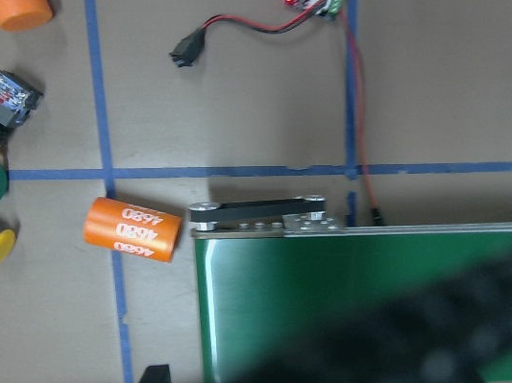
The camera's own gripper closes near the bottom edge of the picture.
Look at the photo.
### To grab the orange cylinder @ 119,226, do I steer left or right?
Left.

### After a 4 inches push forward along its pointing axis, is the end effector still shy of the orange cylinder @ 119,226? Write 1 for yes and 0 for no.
1

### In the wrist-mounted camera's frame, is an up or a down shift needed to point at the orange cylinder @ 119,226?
Up.

